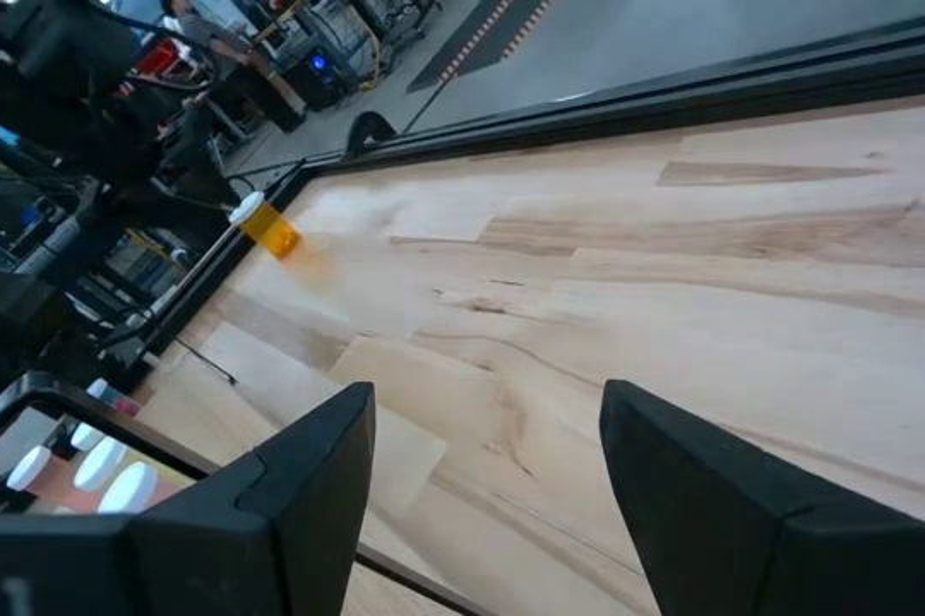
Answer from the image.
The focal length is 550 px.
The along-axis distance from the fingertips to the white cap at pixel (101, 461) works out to 12.2 cm.
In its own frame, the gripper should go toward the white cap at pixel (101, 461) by 16.9 cm left and 10.3 cm down.
